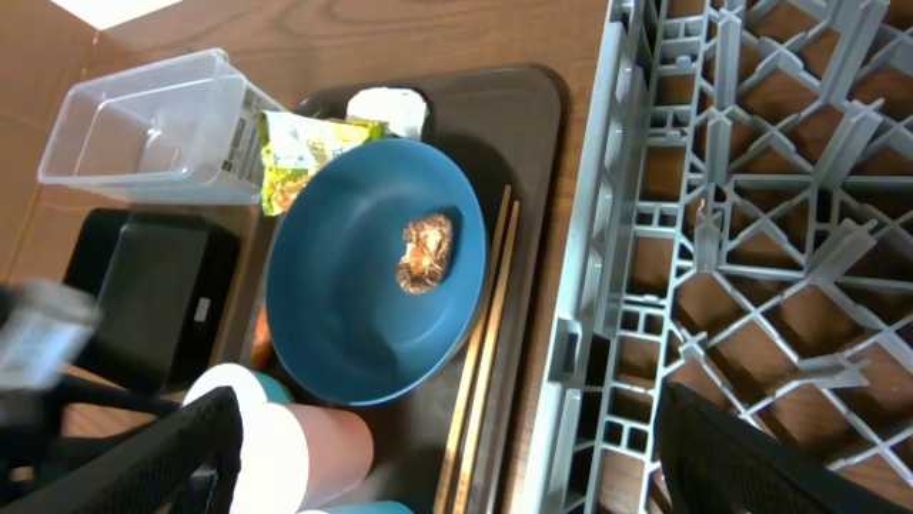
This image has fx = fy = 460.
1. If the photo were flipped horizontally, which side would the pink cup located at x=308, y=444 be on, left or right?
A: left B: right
B
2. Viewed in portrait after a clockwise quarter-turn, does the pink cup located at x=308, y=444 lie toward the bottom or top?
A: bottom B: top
B
